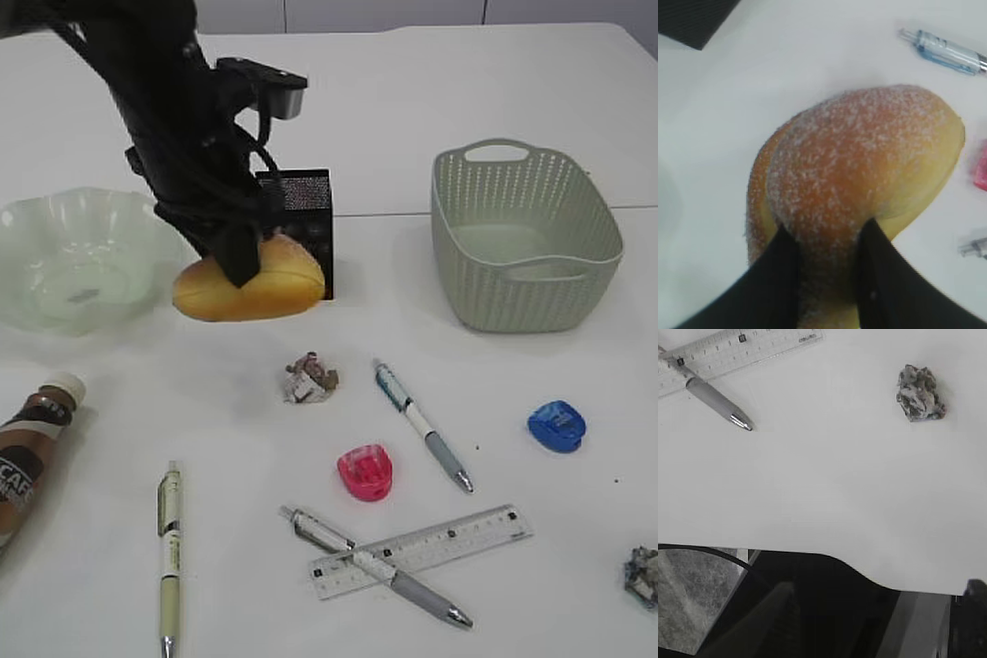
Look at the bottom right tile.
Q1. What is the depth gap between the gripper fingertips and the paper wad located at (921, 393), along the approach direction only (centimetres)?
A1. 14.9

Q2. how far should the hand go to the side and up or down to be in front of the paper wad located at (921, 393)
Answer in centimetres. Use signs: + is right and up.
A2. (3.0, 3.6)

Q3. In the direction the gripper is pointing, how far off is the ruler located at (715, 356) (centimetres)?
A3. 21.3

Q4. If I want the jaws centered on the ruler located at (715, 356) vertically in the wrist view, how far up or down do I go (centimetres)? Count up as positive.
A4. 5.2

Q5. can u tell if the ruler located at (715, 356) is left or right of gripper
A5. left

